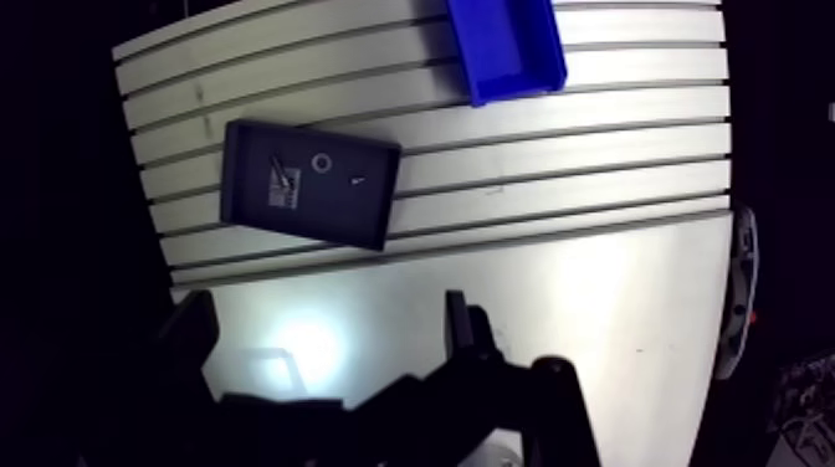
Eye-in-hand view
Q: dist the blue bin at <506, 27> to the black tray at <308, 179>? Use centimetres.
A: About 29 cm.
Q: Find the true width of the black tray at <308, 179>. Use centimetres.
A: About 13 cm.
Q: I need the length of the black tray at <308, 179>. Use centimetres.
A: About 21 cm.
